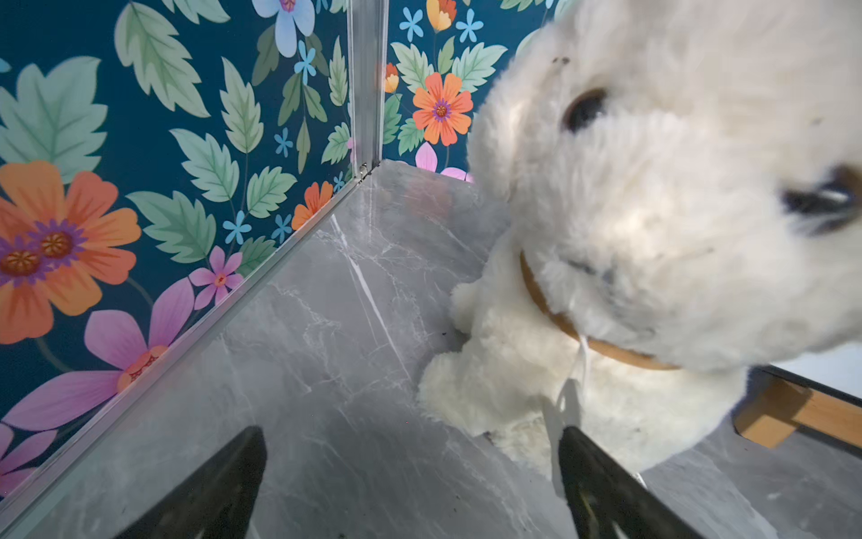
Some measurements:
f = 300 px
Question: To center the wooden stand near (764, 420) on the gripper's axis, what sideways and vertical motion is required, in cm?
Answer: 24 cm right; 9 cm down

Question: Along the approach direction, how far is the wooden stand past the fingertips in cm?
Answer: 8 cm

